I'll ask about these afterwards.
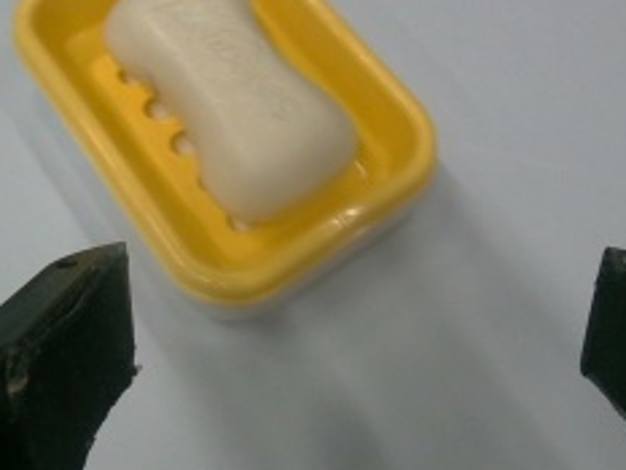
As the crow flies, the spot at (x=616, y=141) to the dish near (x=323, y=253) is 14.1 cm.
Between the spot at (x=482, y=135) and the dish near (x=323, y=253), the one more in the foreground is the dish near (x=323, y=253).
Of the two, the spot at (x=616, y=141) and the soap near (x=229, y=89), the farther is the spot at (x=616, y=141).
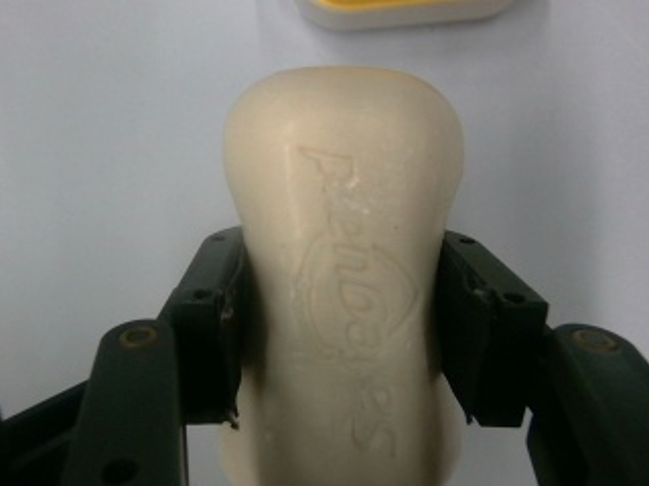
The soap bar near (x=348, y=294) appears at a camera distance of 7.1 cm.
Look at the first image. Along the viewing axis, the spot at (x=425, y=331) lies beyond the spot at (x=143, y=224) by 3.1 cm.
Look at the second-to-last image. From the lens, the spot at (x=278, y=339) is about 19.1 cm away.
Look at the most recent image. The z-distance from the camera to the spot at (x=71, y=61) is 18.0 cm.
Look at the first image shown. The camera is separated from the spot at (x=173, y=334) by 18.8 cm.
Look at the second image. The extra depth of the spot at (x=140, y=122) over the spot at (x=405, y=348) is 11.0 cm.
